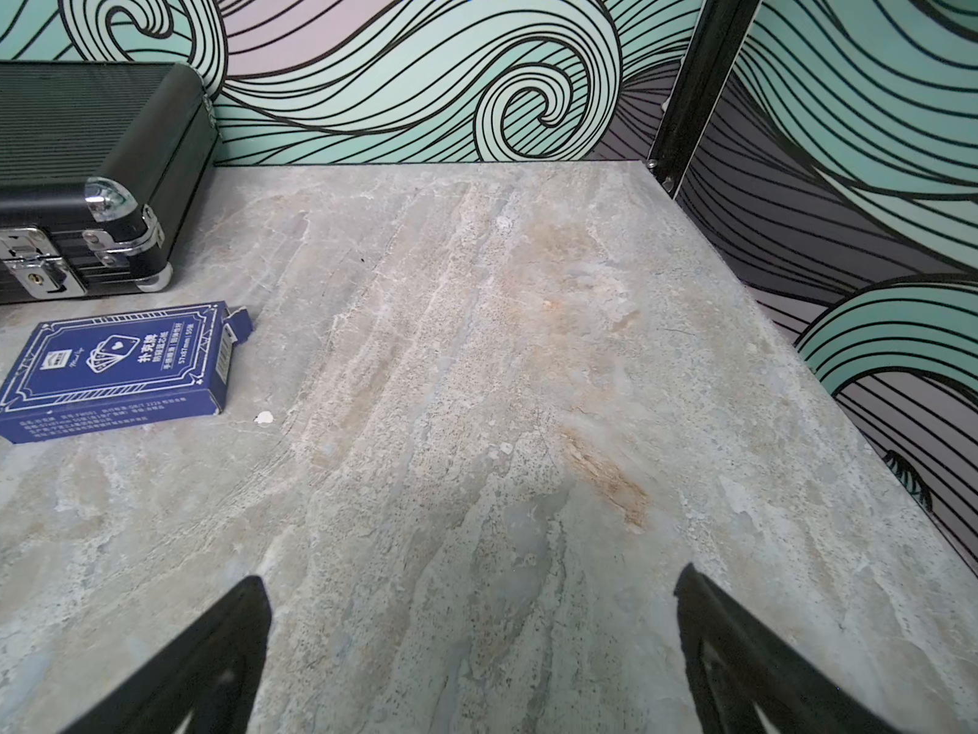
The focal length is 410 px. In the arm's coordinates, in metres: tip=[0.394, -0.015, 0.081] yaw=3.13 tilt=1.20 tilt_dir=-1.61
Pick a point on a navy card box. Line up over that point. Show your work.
Navy card box: pixel (113, 368)
Going straight down, the gripper lands at: (449, 660)
Offset right in the picture ~ -0.167 m
Offset up in the picture ~ 0.103 m
Picture right, in the arm's axes = (cos(yaw), sin(yaw)) = (cos(3.13), sin(3.13)) = (-1.000, 0.012)
Picture up, in the arm's axes = (-sin(yaw), cos(yaw)) = (-0.012, -1.000)
Move = offset right * picture right + offset up * picture up = -0.167 * (-1.000, 0.012) + 0.103 * (-0.012, -1.000) = (0.166, -0.105) m
New position = tip + move = (0.394, -0.015) + (0.166, -0.105) = (0.560, -0.120) m
Distance to move = sqrt(0.166**2 + (-0.105)**2) = 0.196 m
Lined up already (within 0.02 m)? 0.196 >= 0.02, so no
